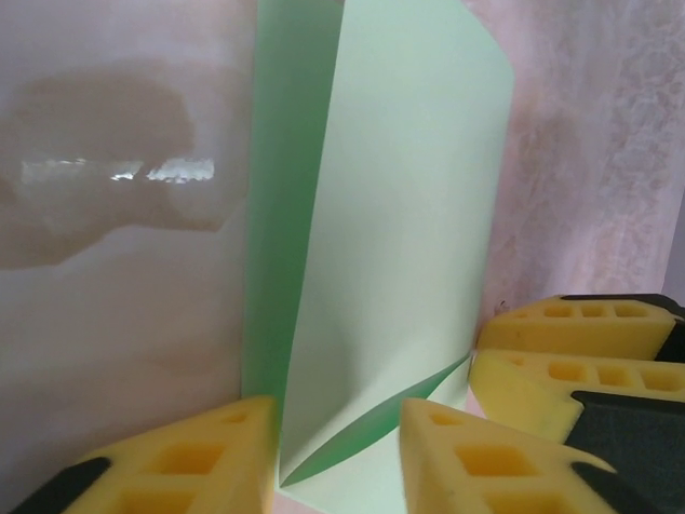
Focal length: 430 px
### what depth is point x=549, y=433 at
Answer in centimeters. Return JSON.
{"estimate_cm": 10.5}

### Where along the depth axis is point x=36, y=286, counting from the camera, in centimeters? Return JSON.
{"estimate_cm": 6.2}

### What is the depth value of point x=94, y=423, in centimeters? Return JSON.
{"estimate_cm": 7.1}

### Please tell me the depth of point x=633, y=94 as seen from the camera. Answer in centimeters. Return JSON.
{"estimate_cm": 26.1}

